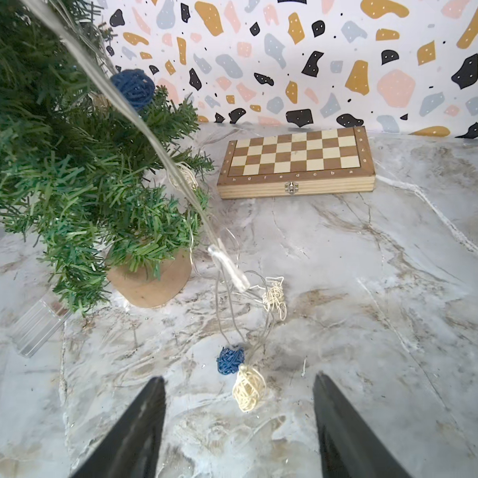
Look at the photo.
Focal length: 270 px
If every pixel's x is replaced by image width minus x, does the tree at pixel (28,157) then sit to the left or right of the blue ball at pixel (229,359)? Return JSON.
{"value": "right"}

If pixel size alone were used to judge real size, would that method overestimate or underestimate the cream ball at pixel (248,390) relative to the tree at pixel (28,157)? Return JSON.
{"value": "underestimate"}

A laser rangefinder at the camera fires one pulse that strikes both the cream ball at pixel (248,390) and the tree at pixel (28,157). Does the reflection off the cream ball at pixel (248,390) come back earlier? Return JSON.
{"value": "no"}

After the cream ball at pixel (248,390) and the tree at pixel (28,157) trade places, the cream ball at pixel (248,390) ends up on which side of where it started in the image, left or right? Return JSON.
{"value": "left"}

